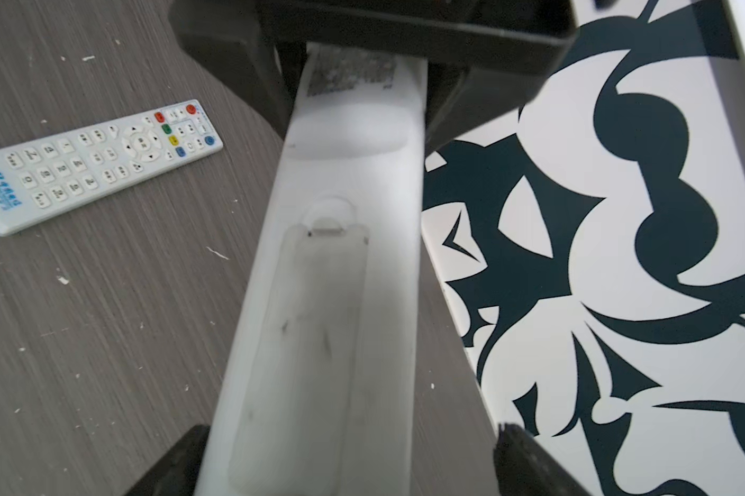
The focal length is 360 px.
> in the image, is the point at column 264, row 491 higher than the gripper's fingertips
No
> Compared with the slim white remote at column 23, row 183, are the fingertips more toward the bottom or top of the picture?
Bottom
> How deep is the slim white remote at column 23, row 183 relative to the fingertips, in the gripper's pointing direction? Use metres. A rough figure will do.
~0.17 m
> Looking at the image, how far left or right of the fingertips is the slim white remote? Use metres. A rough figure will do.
Left 0.22 m
